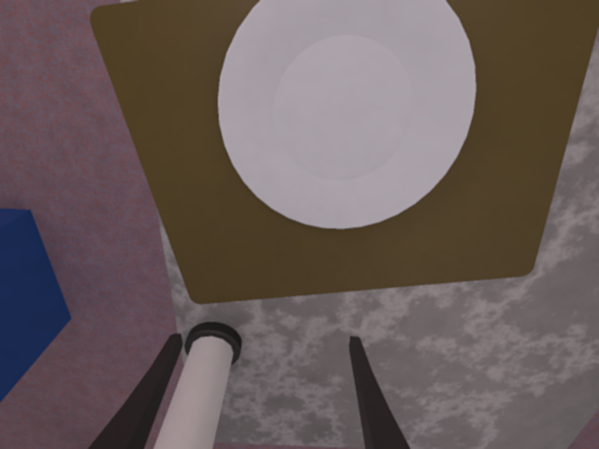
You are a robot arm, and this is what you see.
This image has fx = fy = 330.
Distance from the surface at x=363, y=106 to the plate at pixel x=345, y=105 (centimetres)? approx. 2.0 cm
What depth does the camera see the plate at pixel x=345, y=105 at (centimetres)? approx. 36.2 cm
For this image, determine the depth of the surface at x=56, y=138. In centimetres, please. approx. 117.9 cm
how far away is the surface at x=363, y=106 from the camera in this shot
In centimetres, please. approx. 36.2 cm
Determine whether the surface at x=33, y=33 is positioned farther from the camera than the surface at x=484, y=81. yes
Where along the depth axis is the surface at x=153, y=346, counting from the camera (centimetres)? approx. 168.7 cm
the surface at x=371, y=254 further from lens than the surface at x=106, y=152 no
what is distance between the surface at x=56, y=138 and the surface at x=153, y=346
In centimetres, please. approx. 106.9 cm
